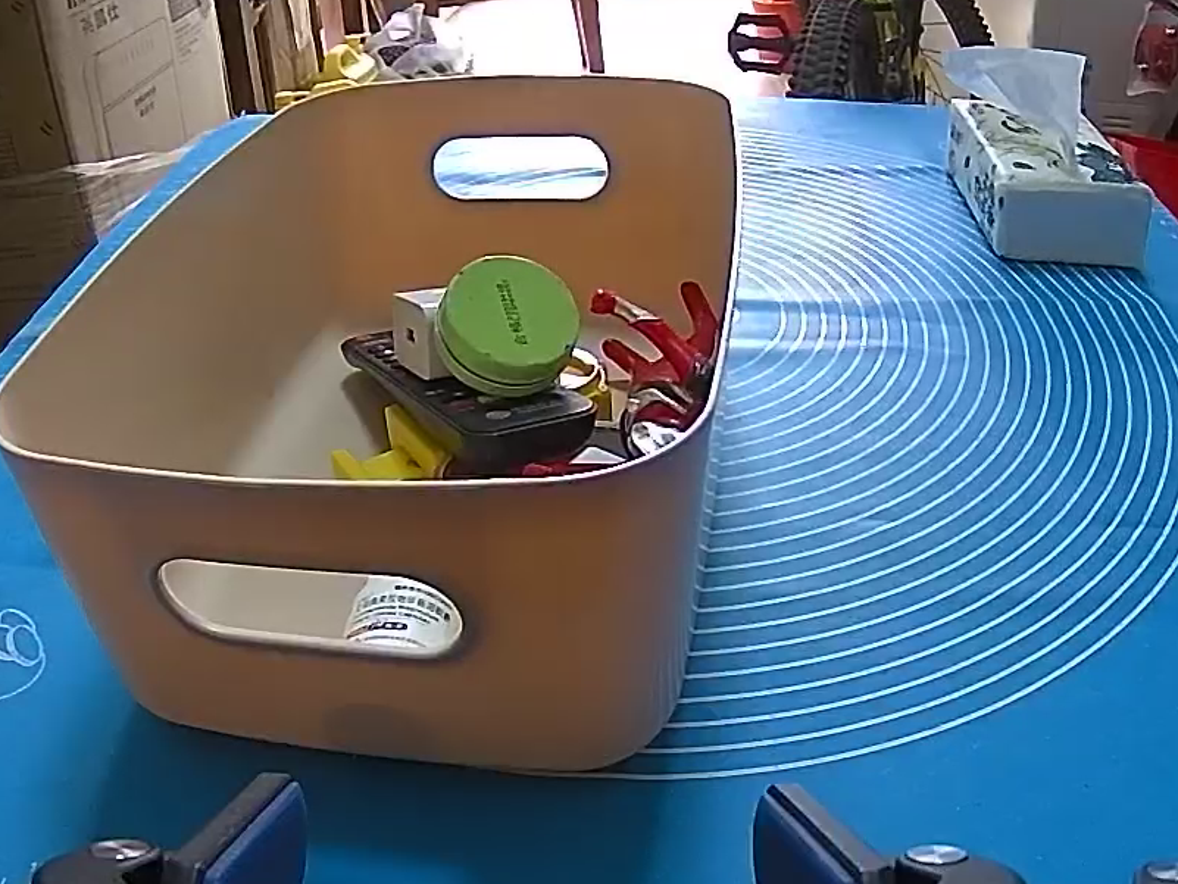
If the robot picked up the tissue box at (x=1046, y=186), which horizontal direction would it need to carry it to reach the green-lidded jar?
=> left
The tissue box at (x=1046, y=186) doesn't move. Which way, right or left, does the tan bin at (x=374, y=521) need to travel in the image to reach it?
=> right
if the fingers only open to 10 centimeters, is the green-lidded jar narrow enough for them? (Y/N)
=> Y
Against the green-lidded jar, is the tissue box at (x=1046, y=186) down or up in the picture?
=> up
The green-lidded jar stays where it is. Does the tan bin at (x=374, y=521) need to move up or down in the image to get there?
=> up
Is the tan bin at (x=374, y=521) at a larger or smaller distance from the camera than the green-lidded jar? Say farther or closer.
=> closer
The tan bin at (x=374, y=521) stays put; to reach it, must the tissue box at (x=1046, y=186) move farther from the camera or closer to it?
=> closer
